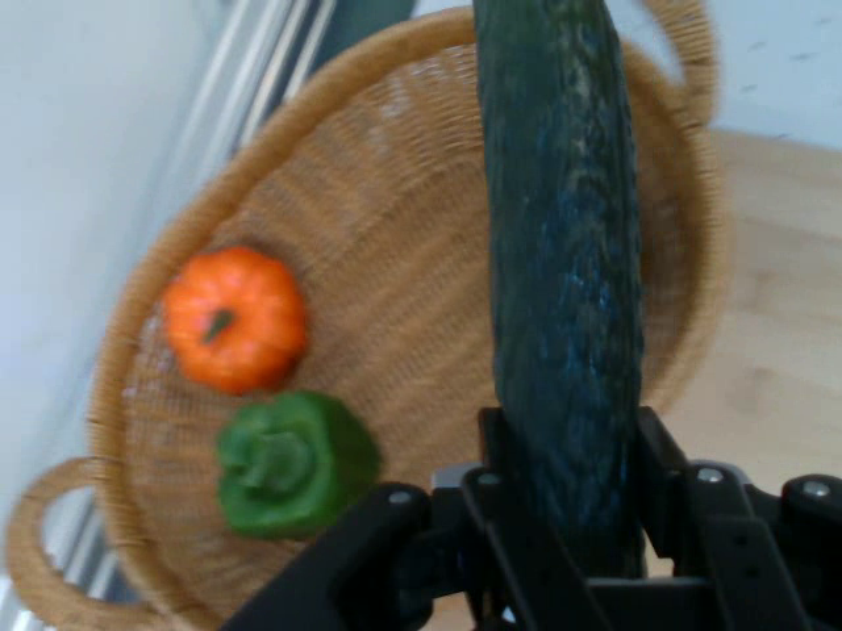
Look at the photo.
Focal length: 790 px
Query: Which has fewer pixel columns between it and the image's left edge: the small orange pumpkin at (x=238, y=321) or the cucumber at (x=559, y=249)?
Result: The small orange pumpkin
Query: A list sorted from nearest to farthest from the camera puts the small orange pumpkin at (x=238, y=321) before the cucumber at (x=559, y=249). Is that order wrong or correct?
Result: Wrong
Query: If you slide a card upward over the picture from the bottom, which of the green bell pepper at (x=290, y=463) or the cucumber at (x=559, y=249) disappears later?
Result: The cucumber
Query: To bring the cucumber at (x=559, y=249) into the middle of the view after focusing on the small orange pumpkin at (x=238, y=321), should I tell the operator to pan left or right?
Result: Right
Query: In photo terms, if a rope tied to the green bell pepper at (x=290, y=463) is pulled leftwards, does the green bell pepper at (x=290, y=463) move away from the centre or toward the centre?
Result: Away from the centre
